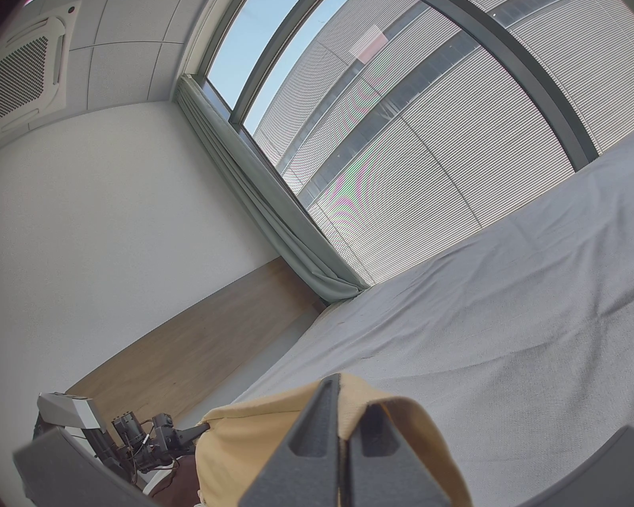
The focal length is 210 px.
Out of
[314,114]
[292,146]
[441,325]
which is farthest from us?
[292,146]

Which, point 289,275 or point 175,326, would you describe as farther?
point 289,275

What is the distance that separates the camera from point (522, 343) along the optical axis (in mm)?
182

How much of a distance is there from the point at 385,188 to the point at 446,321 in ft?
2.608

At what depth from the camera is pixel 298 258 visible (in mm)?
1266

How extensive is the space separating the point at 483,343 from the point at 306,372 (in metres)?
0.529

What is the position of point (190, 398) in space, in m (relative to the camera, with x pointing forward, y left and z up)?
(0.707, 0.578, -0.620)

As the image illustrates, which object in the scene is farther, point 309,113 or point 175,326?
point 309,113

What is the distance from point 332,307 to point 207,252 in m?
0.824

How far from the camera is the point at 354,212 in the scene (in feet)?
3.745

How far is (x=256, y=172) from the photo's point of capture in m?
1.253

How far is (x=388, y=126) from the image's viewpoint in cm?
90.4

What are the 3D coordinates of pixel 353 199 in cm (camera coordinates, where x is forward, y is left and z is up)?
(113.2, -20.2, 30.5)

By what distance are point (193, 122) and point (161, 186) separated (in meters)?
0.712

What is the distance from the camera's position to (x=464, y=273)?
49.2 centimetres

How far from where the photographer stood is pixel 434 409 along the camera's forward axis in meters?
0.207

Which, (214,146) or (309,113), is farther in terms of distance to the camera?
(214,146)

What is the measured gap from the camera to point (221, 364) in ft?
2.848

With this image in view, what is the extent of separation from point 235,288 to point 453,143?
1.330 meters

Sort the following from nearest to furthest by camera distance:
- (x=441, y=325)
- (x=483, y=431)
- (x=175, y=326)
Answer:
(x=483, y=431) → (x=441, y=325) → (x=175, y=326)

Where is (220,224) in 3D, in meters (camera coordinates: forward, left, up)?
(1.298, 0.637, 0.195)

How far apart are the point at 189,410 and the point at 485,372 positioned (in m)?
1.062

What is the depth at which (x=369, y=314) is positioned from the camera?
748mm
